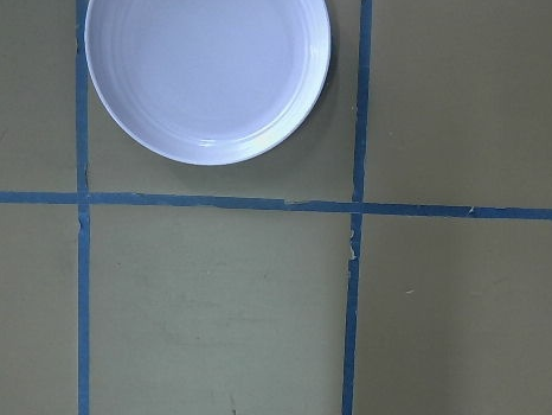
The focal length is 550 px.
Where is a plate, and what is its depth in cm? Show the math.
Pixel: (209, 51)
Edge pixels: (88, 62), (328, 62)
Span in pixels = 328 - 88 = 240 px
Physical span ≈ 19.8 cm
Depth = focal length × physical span / span in pixels = 550 × 19.8 / 240 = 45.4 cm
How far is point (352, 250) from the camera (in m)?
0.49
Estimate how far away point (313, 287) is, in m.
0.50
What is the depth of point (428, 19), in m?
0.47
